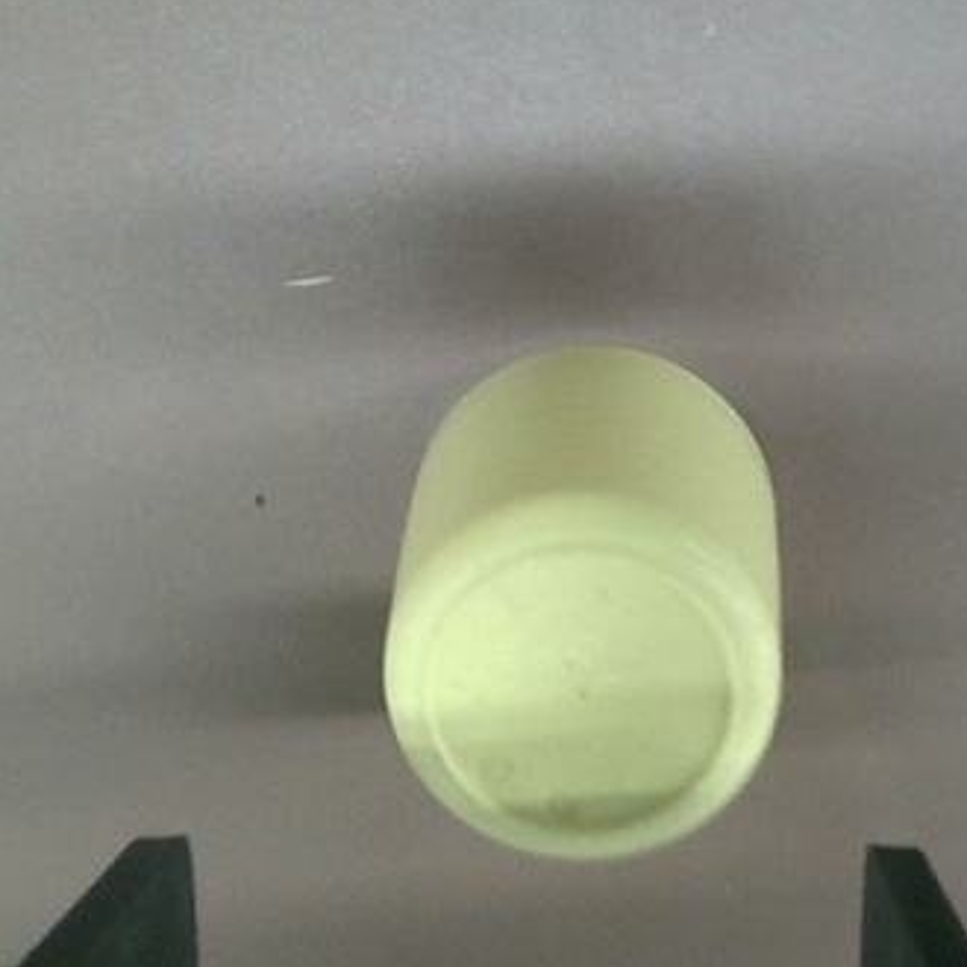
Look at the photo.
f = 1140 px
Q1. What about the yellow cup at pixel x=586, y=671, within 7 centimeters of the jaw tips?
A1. yes

